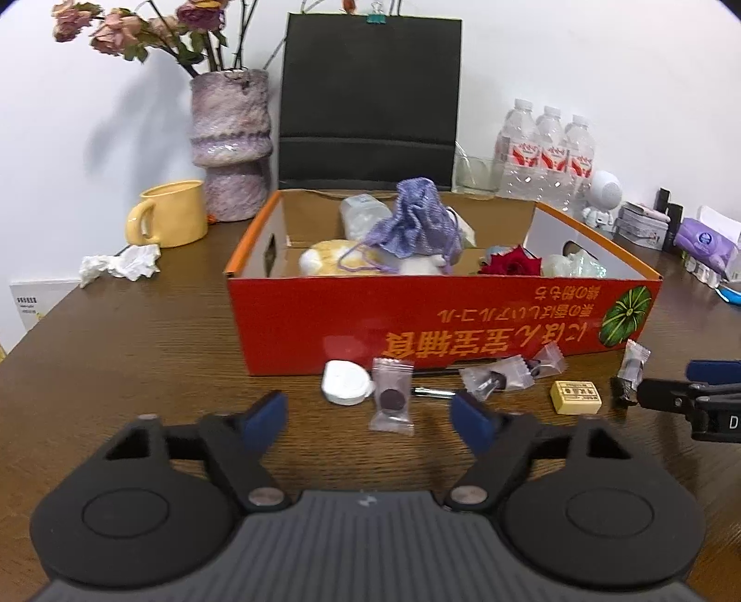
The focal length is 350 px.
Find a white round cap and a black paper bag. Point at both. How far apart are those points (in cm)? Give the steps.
White round cap: at (345, 382), depth ≈ 19.5 cm
Black paper bag: at (368, 102), depth ≈ 41.7 cm
Difference across the image ≈ 33.0 cm
Depth difference = 41.7 - 19.5 = 22.2 cm
Total distance = √(difference across the image² + depth difference²) = √(33.0² + 22.2²) = 39.8 cm
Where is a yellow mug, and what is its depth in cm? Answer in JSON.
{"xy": [169, 213], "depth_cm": 38.4}
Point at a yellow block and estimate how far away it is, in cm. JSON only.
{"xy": [576, 397], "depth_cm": 18.4}
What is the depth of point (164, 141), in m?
0.52
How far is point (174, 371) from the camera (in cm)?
21.0
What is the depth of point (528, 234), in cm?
42.0
